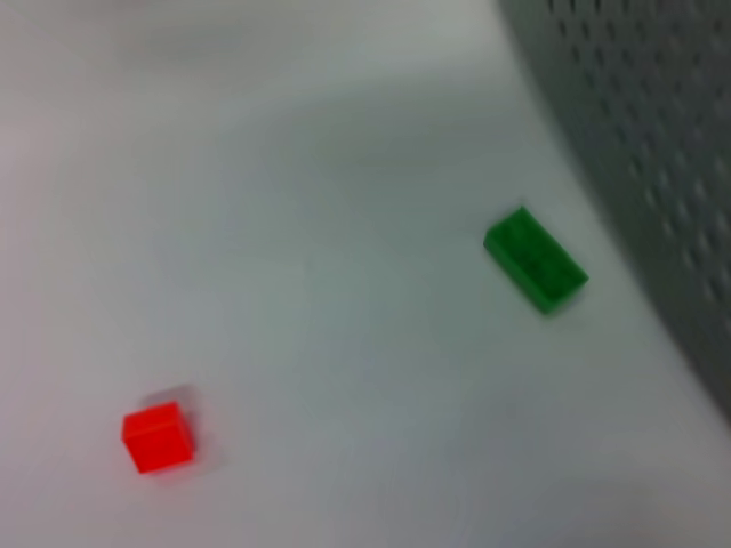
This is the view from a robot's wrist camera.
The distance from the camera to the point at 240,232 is 0.232 m.
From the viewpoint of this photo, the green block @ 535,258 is 0.222 m away.
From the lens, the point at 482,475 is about 0.202 m away.
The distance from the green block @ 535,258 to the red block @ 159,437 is 0.126 m.
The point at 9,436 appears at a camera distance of 0.206 m.
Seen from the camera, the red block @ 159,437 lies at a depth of 0.198 m.
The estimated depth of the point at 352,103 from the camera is 0.252 m.
